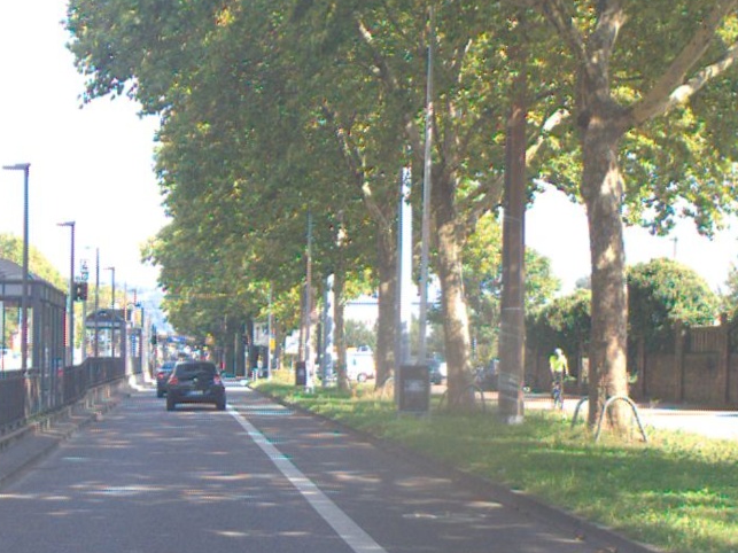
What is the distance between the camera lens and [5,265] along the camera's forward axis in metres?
38.6

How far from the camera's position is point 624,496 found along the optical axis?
1812 cm

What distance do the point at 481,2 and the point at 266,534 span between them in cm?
1949

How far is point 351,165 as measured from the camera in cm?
5837

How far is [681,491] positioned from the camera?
19016mm

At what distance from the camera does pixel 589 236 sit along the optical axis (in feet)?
98.7

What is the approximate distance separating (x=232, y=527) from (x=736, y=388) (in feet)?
124

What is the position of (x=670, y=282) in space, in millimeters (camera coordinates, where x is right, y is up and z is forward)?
(9833, -230, 61423)

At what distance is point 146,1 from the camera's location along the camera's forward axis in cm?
2725

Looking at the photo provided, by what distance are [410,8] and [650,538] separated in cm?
2757

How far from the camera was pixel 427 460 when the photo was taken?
25.9 metres

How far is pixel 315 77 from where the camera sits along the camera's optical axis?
4732cm

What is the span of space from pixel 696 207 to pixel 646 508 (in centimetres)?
4361

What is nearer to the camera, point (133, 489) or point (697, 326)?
point (133, 489)

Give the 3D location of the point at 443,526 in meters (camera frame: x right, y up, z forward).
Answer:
(0.66, -2.14, 16.67)

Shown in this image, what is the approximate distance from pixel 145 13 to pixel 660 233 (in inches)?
1348

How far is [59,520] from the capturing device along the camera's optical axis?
1730 cm

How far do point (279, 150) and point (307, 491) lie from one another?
93.8 ft

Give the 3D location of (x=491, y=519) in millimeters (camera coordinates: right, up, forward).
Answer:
(1132, -2148, 17236)
